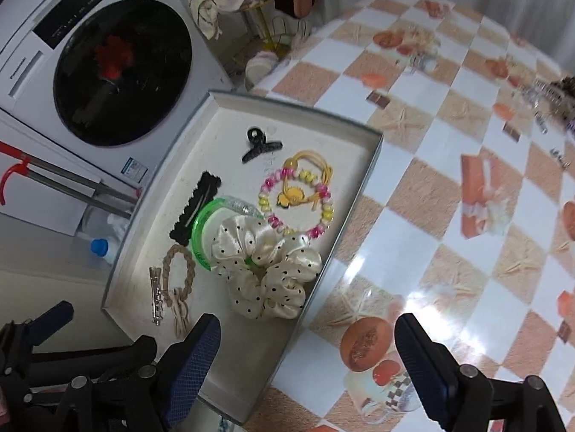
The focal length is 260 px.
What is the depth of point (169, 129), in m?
0.821
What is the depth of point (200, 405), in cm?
78.9
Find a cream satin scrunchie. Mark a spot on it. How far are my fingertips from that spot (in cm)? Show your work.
Where the fingertips would meet: pixel (309, 321), depth ≈ 12.9 cm
Cream satin scrunchie: pixel (255, 255), depth ≈ 21.4 cm
Ahead = object depth - fingertip depth = 21.4 - 12.9 = 8.5 cm
Right of the fingertips ≈ -4.3 cm
Down from the fingertips ≈ -3.1 cm
Total distance = √(ahead² + right² + down²) = √(8.5² + (-4.3)² + (-3.1)²) = 10.0 cm
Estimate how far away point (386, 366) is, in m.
0.215
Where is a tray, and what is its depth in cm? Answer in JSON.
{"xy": [212, 141], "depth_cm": 28.1}
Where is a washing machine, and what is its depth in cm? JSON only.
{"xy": [127, 68], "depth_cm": 50.7}
